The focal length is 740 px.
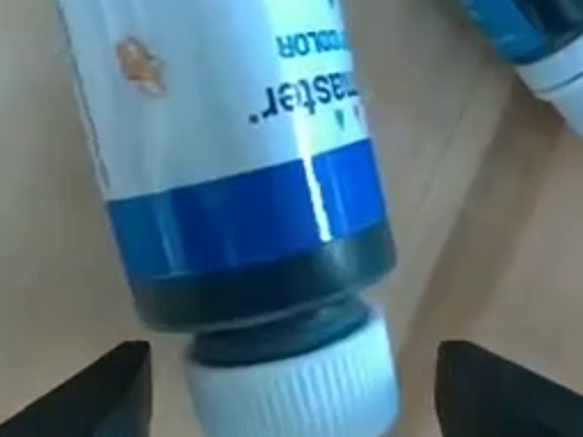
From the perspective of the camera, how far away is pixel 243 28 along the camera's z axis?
8.2 centimetres

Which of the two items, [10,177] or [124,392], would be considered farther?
[10,177]

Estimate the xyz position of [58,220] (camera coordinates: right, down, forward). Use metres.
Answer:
(-0.035, 0.000, 0.109)

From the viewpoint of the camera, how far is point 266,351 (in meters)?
0.088

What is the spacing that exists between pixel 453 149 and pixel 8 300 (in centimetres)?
7.3

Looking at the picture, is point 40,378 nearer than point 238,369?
No

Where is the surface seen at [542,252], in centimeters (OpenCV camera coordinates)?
(4.1, 0.6, 12.6)

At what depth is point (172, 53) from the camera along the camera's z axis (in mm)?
82

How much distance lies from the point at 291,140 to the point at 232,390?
30 mm

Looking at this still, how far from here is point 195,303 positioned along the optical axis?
0.086 m

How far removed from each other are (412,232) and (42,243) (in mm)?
58

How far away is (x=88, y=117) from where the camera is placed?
0.089m

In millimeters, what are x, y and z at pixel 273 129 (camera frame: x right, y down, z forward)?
(-2, -10, 83)

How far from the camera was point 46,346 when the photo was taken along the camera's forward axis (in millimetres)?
110

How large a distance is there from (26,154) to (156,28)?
3.7 cm

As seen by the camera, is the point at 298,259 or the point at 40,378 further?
the point at 40,378

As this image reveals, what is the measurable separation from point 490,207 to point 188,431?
0.198 ft

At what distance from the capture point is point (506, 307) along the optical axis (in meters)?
0.125

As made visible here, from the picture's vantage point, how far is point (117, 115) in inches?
3.34

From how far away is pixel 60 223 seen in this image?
0.109 metres

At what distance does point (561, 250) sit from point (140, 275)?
0.073 metres
